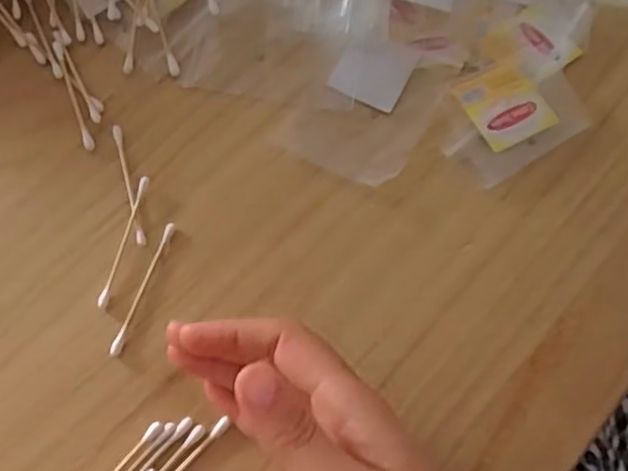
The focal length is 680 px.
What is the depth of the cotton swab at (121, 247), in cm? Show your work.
Endpoints: (146, 175), (100, 308)
Physical size ≈ 6.8 cm
Apparent size = √((146 − 100)² + (308 − 175)²) = 141 px
Depth = focal length × physical size / apparent size = 680 × 6.8 / 141 = 32.8 cm
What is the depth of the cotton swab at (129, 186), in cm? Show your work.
Endpoints: (116, 124), (143, 246)
Physical size ≈ 6.3 cm
Apparent size = √((143 − 116)² + (246 − 124)²) = 125 px
Depth = focal length × physical size / apparent size = 680 × 6.3 / 125 = 34.3 cm
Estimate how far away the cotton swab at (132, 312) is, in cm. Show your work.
Endpoints: (174, 223), (112, 357)
Physical size ≈ 7.0 cm
Apparent size = √((174 − 112)² + (357 − 223)²) = 148 px
Depth = focal length × physical size / apparent size = 680 × 7.0 / 148 = 32.2 cm
